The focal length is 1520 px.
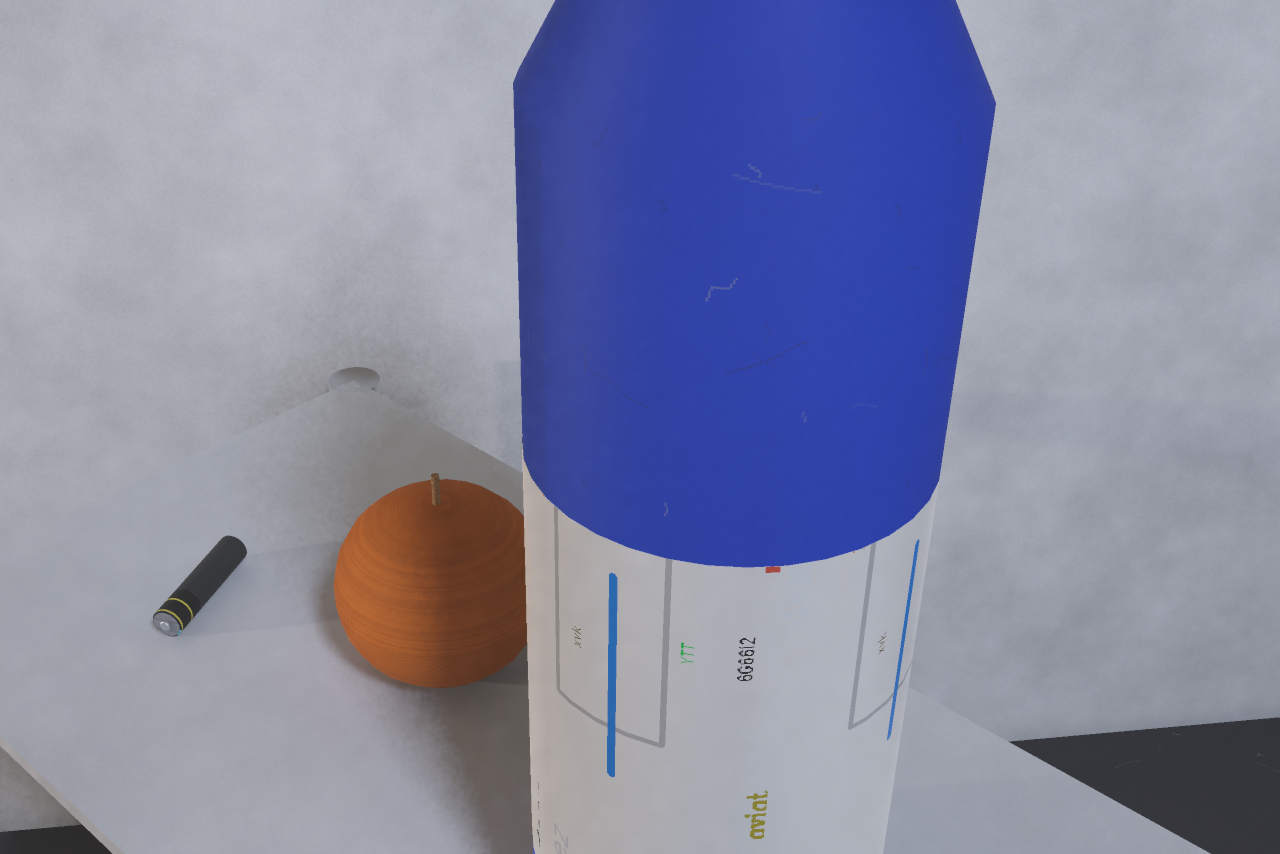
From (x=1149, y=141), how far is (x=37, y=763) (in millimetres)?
507

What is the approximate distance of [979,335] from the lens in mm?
704

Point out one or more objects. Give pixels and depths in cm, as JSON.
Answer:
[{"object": "battery", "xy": [199, 586], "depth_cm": 50.6}]

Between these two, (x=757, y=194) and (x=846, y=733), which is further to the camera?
(x=846, y=733)

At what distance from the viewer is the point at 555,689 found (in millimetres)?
325

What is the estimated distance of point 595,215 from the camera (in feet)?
0.839

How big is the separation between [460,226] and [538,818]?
33.4cm

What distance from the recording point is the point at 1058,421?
73.7cm

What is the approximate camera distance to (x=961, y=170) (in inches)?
10.15

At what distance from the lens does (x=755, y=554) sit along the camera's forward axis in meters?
0.282

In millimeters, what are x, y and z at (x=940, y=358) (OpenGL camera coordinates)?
(56, 13, -280)

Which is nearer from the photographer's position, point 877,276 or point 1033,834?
point 877,276

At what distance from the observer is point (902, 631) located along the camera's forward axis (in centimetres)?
31.6

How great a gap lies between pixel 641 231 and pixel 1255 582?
662 mm

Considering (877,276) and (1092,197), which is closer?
(877,276)

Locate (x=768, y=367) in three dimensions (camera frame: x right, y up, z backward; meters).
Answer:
(0.022, 0.010, -0.260)

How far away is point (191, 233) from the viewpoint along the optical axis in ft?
2.043

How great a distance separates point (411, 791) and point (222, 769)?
57mm
